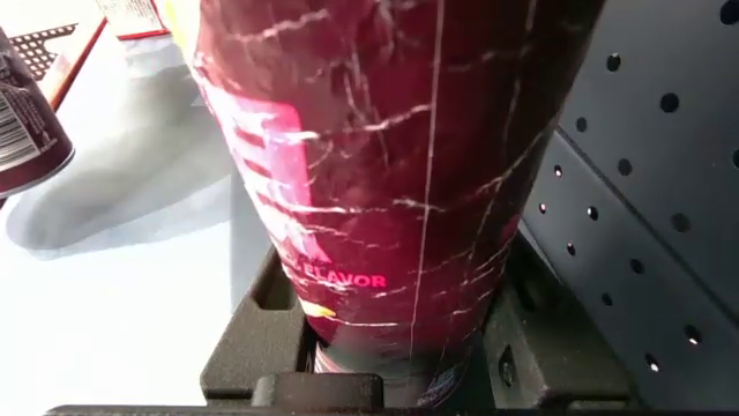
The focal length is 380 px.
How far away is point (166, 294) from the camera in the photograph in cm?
19.4

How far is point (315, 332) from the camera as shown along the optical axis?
8.5 cm

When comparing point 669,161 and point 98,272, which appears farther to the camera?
point 98,272

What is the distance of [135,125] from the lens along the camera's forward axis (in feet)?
0.94

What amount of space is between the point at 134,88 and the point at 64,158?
0.450 feet

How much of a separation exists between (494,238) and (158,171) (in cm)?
24.7

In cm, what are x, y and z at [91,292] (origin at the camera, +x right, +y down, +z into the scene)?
(-14.3, 4.5, 19.6)

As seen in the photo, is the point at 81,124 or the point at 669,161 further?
the point at 81,124

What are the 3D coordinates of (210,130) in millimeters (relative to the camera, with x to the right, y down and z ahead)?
(-114, -56, 278)

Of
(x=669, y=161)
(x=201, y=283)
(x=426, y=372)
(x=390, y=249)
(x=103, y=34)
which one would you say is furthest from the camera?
(x=103, y=34)

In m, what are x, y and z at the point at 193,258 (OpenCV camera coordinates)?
(-0.095, 0.028, 0.207)

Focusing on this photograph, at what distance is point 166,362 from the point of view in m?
0.17

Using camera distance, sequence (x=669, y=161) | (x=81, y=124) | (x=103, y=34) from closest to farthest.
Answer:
(x=669, y=161) → (x=81, y=124) → (x=103, y=34)

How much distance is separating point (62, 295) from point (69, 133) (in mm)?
150

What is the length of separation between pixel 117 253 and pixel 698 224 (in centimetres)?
25.7

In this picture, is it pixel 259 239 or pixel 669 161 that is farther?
pixel 259 239

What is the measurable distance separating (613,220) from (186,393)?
18.8cm

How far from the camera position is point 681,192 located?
0.361 feet

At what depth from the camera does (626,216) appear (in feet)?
0.44

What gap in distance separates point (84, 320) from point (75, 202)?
0.285ft

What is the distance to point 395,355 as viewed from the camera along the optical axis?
82 millimetres

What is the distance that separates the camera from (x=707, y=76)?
97 mm

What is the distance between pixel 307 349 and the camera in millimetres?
81
